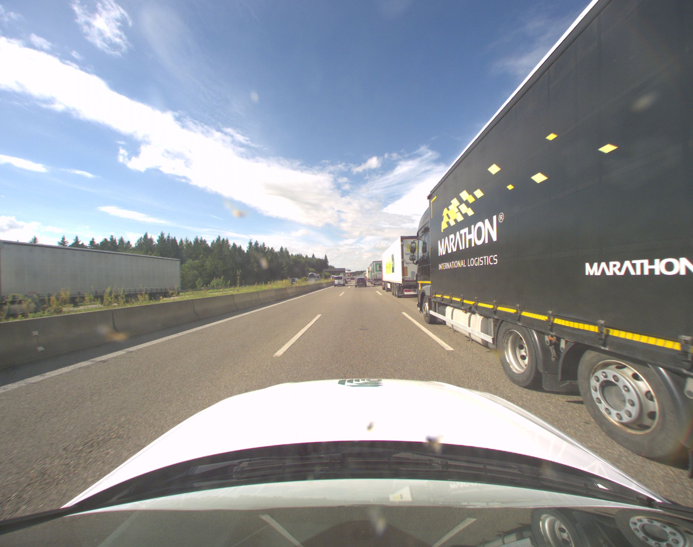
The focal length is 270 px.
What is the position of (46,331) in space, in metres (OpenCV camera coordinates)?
(-6.36, 1.22, 6.00)

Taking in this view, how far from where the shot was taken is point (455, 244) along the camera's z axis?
5734 millimetres

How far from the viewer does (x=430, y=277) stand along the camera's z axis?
25.7ft

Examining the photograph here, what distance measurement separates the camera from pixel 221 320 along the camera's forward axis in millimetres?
10498

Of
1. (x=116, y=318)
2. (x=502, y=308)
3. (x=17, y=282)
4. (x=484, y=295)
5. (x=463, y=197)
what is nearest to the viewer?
(x=502, y=308)

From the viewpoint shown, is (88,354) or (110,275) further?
(110,275)

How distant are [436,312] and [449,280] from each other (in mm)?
1724

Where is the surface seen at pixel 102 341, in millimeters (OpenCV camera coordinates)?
(-6131, 1686, 7046)

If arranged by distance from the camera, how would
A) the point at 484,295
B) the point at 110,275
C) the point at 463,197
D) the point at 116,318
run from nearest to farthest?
the point at 484,295 < the point at 463,197 < the point at 116,318 < the point at 110,275

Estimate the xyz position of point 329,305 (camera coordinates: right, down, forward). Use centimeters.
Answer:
(-90, 176, 1521)

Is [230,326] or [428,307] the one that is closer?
[428,307]

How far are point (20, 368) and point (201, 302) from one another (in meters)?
6.61

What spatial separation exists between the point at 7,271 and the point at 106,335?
13415 mm

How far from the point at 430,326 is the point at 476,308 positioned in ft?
11.0

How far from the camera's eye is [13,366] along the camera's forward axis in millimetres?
5197

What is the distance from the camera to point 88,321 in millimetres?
6911

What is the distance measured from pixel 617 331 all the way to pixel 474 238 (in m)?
2.86

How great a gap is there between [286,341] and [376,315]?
16.0ft

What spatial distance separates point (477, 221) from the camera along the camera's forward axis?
187 inches

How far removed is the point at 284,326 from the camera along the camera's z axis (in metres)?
8.74

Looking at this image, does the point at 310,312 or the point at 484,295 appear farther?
the point at 310,312

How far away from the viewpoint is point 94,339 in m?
6.88

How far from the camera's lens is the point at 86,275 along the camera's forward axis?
18.5m
